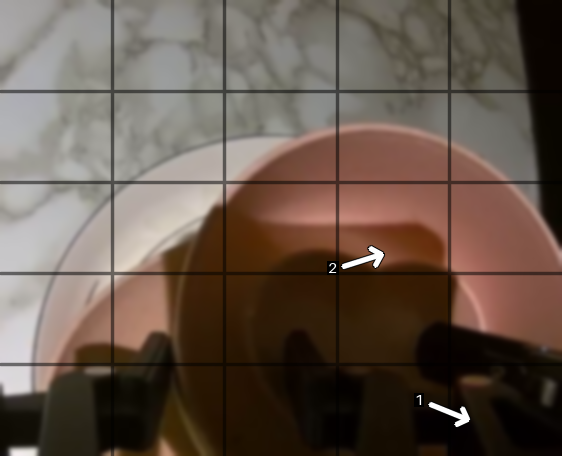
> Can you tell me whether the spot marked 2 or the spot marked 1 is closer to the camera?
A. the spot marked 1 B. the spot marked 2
A. the spot marked 1
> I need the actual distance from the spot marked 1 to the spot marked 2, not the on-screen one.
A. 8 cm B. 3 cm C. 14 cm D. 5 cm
A. 8 cm
